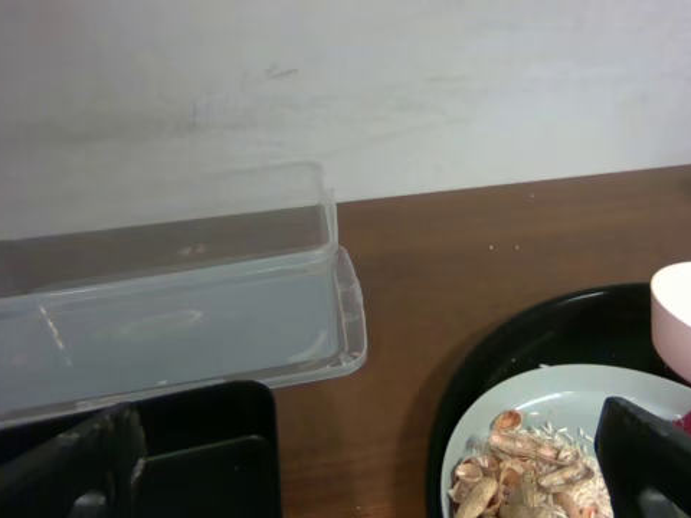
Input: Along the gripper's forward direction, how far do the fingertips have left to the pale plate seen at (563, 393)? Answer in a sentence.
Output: Along the gripper's pointing direction, the pale plate lies ahead of the fingertips by 161 mm.
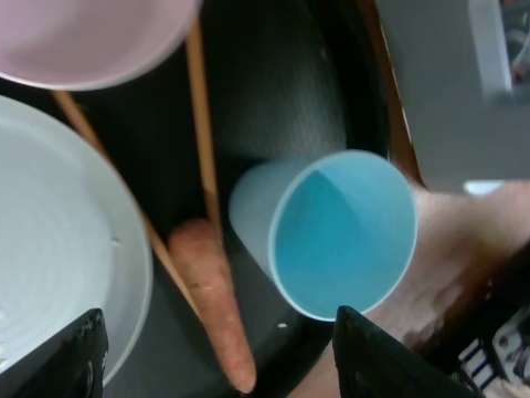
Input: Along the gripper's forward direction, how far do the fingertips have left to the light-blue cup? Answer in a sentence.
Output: Along the gripper's pointing direction, the light-blue cup lies ahead of the fingertips by 120 mm.
